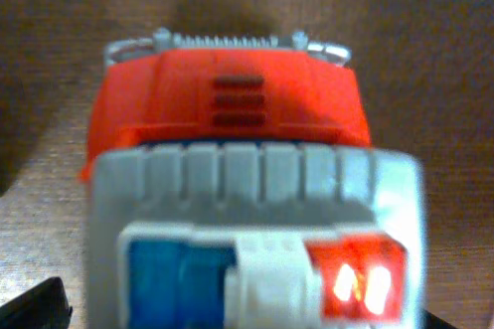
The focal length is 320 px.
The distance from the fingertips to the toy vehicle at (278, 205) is 6cm.
